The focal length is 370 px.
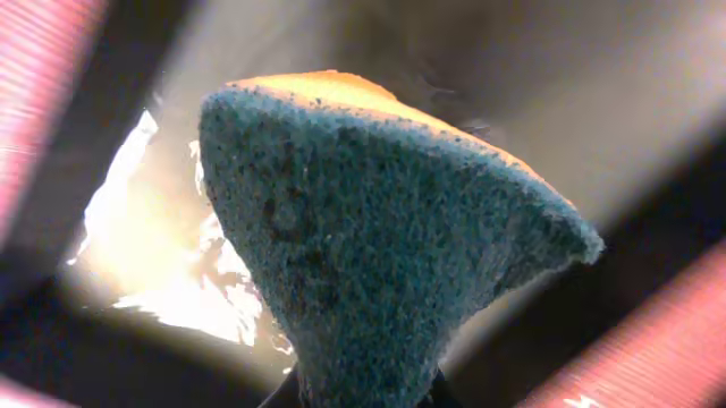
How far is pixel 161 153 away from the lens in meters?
0.135

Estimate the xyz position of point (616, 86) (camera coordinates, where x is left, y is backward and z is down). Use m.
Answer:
(-0.090, -0.132, -0.043)

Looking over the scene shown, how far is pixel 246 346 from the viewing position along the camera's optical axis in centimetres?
17.6

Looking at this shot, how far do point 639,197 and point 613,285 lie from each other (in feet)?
0.123

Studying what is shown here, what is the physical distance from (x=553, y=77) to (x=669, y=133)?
54mm

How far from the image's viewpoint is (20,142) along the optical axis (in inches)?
5.33

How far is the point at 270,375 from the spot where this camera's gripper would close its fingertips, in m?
0.114

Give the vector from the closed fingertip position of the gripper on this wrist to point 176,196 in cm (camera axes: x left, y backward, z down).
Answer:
(7.3, -4.7, -3.7)

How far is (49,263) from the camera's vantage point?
14.0cm

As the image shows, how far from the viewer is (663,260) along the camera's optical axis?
0.130 m

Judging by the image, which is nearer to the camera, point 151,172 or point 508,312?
point 151,172

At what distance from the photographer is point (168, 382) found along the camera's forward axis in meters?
0.162

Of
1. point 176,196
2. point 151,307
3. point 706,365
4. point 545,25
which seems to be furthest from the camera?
point 706,365

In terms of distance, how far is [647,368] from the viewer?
197mm

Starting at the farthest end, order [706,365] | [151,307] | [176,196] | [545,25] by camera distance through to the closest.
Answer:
[706,365], [151,307], [176,196], [545,25]

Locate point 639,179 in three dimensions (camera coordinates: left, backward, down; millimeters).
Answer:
(-110, -147, -10)

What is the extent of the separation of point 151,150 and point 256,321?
0.284 ft

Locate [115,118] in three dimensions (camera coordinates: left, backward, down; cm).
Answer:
(8.3, -12.0, -2.9)

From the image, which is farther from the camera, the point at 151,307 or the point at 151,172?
the point at 151,307

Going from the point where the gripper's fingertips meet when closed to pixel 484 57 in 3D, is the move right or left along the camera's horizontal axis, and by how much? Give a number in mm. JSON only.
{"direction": "right", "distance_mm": 42}

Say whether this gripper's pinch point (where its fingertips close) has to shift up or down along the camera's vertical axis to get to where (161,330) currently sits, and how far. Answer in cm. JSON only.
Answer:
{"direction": "down", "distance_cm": 2.4}

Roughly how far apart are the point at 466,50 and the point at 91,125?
125mm

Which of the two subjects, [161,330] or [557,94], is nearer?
[557,94]

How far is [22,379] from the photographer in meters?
0.132

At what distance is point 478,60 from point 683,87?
0.253 feet

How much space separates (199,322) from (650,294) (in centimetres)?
18.3

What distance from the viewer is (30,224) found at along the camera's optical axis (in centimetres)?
11.5
